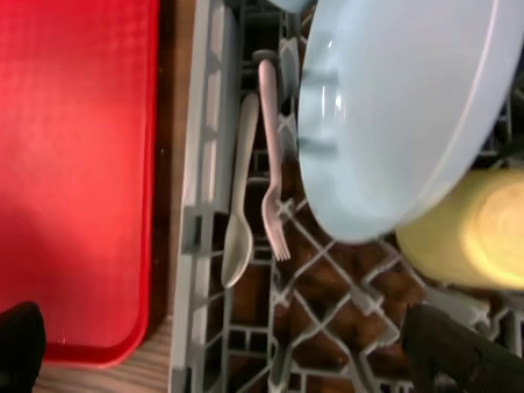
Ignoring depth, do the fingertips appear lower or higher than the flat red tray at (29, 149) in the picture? lower
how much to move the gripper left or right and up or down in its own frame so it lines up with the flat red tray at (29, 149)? left: 19.9 centimeters, down: 5.7 centimeters
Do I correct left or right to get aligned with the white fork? right
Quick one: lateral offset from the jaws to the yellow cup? right: 12.9 centimeters
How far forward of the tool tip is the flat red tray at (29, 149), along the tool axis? 28.9 centimeters
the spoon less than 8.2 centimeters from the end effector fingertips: nope
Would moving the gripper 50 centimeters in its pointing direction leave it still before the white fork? nope
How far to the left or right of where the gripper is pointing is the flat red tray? left: 19.9 centimeters
